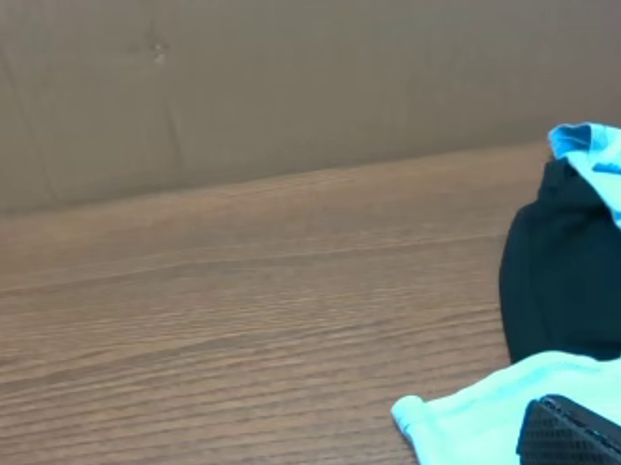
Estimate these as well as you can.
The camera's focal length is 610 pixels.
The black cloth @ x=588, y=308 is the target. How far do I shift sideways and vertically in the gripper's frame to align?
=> The gripper should go 21.2 centimeters right and 13.8 centimeters down.
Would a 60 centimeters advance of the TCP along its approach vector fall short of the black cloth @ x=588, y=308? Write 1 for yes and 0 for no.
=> 0
